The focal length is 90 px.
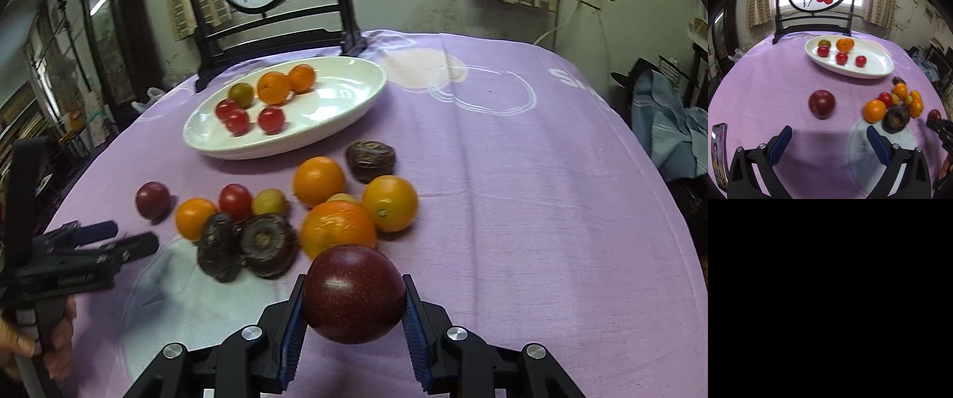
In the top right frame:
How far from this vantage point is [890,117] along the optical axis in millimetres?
126

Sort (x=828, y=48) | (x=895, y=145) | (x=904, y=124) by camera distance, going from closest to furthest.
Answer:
(x=895, y=145)
(x=904, y=124)
(x=828, y=48)

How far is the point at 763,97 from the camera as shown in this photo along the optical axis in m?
0.15

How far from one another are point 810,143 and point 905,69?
40.9cm

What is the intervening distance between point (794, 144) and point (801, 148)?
0.035ft

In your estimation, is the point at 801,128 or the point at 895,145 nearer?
the point at 895,145

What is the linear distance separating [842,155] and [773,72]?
21.9cm

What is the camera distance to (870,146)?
0.12 m

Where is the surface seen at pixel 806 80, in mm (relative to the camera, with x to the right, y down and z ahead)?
(-45, -40, 182)

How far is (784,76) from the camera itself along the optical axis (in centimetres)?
18.4

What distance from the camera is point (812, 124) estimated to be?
133 millimetres

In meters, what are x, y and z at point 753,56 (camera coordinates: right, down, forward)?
(-0.274, -0.159, 0.230)

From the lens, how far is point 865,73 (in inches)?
6.14

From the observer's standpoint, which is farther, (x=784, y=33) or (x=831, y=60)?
(x=784, y=33)

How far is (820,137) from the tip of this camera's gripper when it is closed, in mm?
21

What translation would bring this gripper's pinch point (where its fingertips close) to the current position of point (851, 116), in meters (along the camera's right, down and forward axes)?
(0.035, -0.009, 0.015)

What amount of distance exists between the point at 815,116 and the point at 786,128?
5.0 cm

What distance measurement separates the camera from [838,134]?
0.418ft

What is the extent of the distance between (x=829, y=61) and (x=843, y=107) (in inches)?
4.97

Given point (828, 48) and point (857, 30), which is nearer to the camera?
point (828, 48)

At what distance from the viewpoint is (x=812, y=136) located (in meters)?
0.12

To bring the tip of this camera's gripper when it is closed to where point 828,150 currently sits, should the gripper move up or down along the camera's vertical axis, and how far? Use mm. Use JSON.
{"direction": "down", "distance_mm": 32}

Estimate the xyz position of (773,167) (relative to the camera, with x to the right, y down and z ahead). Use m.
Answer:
(-0.076, 0.091, 0.088)

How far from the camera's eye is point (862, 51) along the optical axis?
0.940 feet

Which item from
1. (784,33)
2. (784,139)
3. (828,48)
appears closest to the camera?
(784,139)

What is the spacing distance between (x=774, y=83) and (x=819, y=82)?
97mm

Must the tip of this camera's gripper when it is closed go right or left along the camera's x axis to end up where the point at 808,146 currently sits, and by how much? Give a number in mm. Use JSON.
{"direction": "left", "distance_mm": 28}
